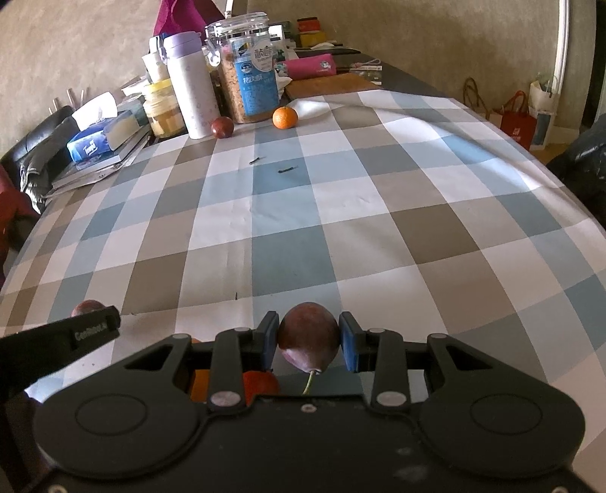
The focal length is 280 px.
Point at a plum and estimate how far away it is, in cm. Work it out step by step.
Location: (308, 332)
Endpoints: (291, 363), (327, 310)
Size in pixels = sqrt((327 - 291)^2 + (363 - 310)^2) = 64 px
Actual size ≈ 3.0 cm
Distance = focal length * actual size / size in pixels = 280 * 3.0 / 64 = 13.1 cm
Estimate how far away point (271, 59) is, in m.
0.388
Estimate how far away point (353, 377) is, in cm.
15.9
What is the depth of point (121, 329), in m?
0.197
